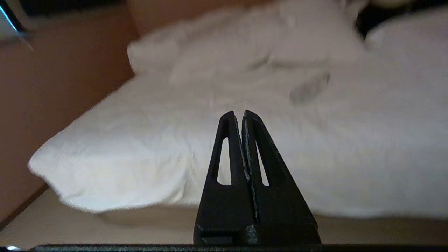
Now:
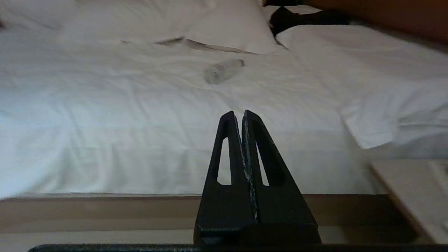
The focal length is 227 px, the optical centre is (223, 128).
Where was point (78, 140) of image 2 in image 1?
[194, 163]
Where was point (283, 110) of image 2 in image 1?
[376, 126]
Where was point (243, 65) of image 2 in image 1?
[328, 79]
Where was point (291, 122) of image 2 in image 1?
[386, 138]
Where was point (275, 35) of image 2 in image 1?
[363, 37]
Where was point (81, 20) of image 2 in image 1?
[185, 61]
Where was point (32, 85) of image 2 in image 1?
[160, 121]
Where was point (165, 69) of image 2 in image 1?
[254, 95]
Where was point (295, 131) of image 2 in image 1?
[393, 148]
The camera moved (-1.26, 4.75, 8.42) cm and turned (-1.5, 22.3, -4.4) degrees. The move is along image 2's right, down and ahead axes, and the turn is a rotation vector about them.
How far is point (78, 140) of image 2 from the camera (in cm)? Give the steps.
Match in image 1: (194, 163)
Lens distortion: small
With the camera's turn undone = (194, 163) rotated by (1.5, -22.3, 4.4) degrees = (92, 155)
Disparity in y = 155 − 140 = 15 px
Pixels from centre = 155 − 128 = 27 px
Depth = (focal length × move down − pixels from centre × move ahead) ÷ disparity = (227 × 4.75 − 27 × 8.42) ÷ 15 = (1078.25 − 227.34) ÷ 15 = 850.91 ÷ 15 = 56.7 cm
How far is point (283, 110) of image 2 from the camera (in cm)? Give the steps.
Match in image 1: (376, 126)
Lens distortion: small
With the camera's turn undone = (376, 126) rotated by (1.5, -22.3, 4.4) degrees = (270, 128)
Disparity in y = 128 − 110 = 18 px
Pixels from centre = 128 − 128 = 0 px
Depth = (focal length × move down − pixels from centre × move ahead) ÷ disparity = (227 × 4.75 − 0 × 8.42) ÷ 18 = (1078.25 − 0) ÷ 18 = 1078.25 ÷ 18 = 59.9 cm
